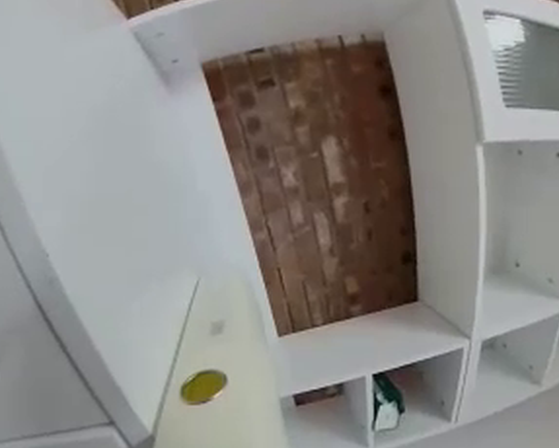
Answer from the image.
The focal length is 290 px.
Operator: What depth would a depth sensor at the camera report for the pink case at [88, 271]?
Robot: I can't spot any pink case.
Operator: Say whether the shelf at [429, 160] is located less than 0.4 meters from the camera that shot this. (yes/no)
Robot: No.
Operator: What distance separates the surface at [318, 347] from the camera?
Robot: Roughly 0.680 meters.
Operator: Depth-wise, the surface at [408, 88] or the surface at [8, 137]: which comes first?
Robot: That's the surface at [8, 137].
